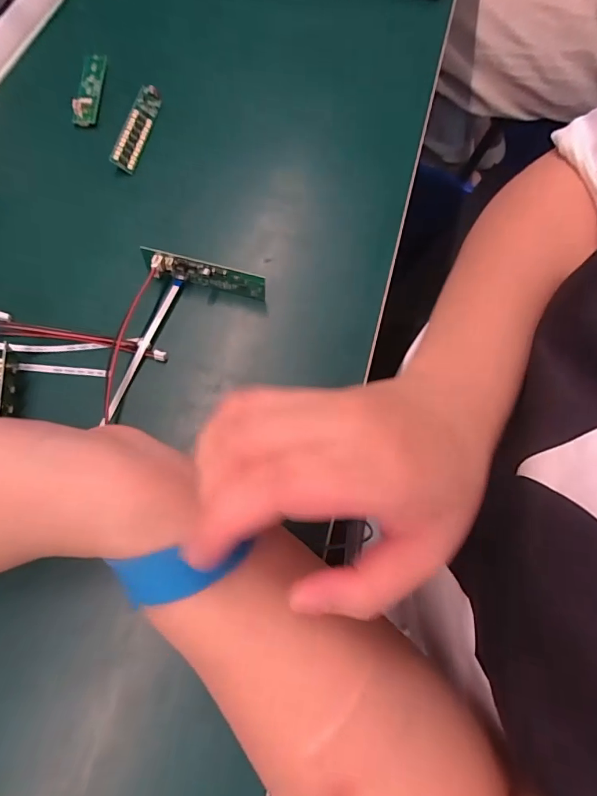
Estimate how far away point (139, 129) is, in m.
0.35
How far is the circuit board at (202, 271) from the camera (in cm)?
29.3
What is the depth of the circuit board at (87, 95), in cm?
36.2
